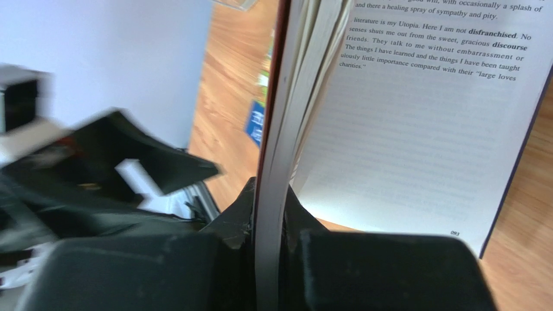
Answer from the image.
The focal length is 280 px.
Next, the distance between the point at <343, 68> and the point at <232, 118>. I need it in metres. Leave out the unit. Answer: 0.282
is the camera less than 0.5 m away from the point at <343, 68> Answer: Yes.
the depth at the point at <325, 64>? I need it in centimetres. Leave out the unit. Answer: 6.9
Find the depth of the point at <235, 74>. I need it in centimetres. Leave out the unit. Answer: 51.3
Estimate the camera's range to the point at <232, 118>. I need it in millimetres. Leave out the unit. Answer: 519
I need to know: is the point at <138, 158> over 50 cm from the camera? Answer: No.
